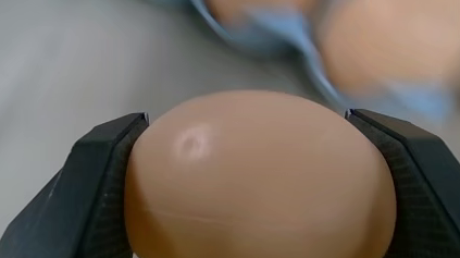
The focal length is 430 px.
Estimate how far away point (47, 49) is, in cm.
16.8
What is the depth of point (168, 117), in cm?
8.3
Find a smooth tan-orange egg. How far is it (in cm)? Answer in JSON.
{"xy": [260, 210], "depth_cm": 6.7}
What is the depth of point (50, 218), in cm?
6.1
